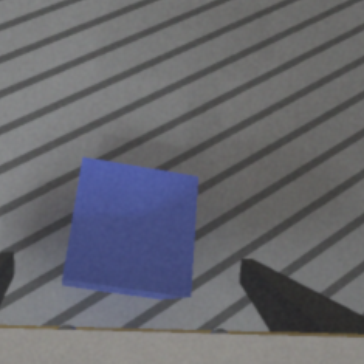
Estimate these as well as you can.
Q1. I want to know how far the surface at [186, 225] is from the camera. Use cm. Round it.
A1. The depth is 14 cm.

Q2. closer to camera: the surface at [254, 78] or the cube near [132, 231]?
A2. The cube near [132, 231] is nearer the lens.

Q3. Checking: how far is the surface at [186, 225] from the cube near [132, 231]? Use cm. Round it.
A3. ~2 cm

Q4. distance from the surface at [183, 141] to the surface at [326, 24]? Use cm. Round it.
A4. Best guess: 13 cm.

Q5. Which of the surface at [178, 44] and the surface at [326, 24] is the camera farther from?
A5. The surface at [326, 24] is the more distant one.

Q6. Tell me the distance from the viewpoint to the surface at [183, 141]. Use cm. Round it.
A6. 20 cm from the camera.

